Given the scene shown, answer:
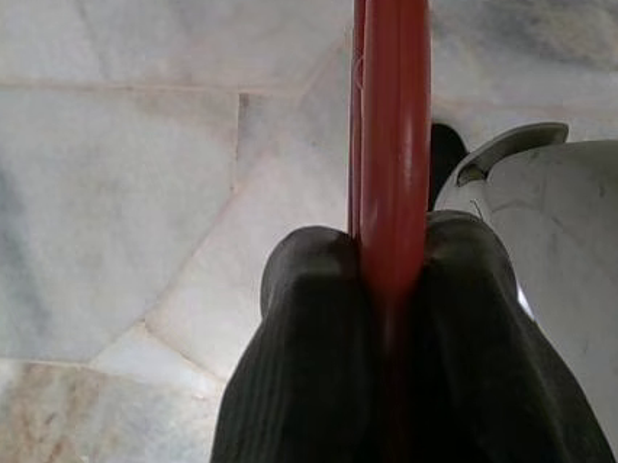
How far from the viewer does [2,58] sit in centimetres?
64.0

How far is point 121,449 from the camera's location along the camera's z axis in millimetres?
713

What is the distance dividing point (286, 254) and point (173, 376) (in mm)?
648

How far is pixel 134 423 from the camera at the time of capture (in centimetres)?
70.5

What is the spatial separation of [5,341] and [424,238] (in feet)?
2.442

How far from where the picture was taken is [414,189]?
2.80 inches

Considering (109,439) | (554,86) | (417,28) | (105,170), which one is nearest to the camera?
(417,28)

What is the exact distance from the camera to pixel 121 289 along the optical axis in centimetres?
67.4

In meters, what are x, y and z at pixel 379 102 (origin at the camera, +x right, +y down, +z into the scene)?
(0.008, -0.015, 0.070)

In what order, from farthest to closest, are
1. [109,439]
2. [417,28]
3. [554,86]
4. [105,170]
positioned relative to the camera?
[109,439], [105,170], [554,86], [417,28]

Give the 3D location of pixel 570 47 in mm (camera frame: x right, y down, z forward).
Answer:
(261, -184, 570)

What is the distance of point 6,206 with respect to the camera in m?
0.661

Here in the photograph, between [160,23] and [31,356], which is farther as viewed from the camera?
[31,356]

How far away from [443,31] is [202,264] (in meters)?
0.354

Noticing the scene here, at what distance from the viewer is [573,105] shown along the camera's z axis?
0.578m

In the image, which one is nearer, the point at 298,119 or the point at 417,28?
the point at 417,28

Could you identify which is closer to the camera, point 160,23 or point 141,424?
point 160,23

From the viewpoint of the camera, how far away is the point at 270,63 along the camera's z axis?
1.980ft

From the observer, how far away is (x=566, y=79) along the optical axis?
57.5cm

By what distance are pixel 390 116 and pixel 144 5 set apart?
0.612 meters

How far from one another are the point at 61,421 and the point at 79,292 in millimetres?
163

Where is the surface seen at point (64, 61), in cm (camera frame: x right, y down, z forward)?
(-25.9, -18.1, 63.2)

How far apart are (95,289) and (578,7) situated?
59.4 centimetres
